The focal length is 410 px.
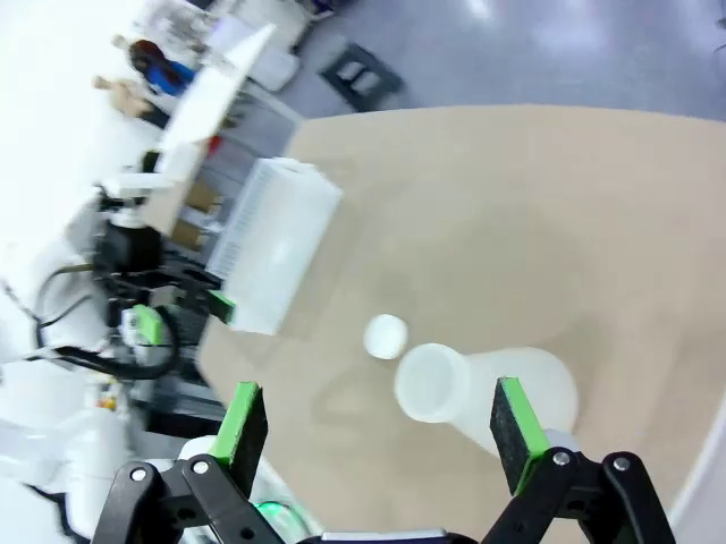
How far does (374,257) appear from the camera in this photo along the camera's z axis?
55.9cm

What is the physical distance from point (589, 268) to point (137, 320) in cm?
42.7

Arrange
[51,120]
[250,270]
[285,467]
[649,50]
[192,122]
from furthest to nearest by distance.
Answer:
[51,120], [192,122], [649,50], [250,270], [285,467]

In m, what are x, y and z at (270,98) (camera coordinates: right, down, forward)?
(-0.431, -0.808, 1.682)

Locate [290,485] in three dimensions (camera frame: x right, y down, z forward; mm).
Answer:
(-108, 295, 524)

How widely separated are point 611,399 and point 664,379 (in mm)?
50

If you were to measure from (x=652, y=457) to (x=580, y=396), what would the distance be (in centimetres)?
8.9

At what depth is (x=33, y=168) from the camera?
2977 millimetres

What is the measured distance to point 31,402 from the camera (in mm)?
2380

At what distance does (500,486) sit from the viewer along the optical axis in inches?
13.15

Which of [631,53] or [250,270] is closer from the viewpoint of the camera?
[250,270]

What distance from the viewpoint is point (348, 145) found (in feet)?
2.296

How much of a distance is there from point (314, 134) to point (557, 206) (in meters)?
0.562

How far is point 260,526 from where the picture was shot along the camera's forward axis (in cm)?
7.5

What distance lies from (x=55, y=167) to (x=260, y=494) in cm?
406.4

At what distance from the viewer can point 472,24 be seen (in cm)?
200.8

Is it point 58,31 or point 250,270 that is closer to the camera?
point 250,270

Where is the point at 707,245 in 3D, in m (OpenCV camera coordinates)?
(0.300, -0.029, 0.271)

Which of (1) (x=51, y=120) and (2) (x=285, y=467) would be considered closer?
(2) (x=285, y=467)

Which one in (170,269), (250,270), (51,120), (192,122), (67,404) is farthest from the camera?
(51,120)

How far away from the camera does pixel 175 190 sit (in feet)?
4.819

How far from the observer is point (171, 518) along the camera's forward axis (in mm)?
85

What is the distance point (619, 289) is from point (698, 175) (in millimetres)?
143
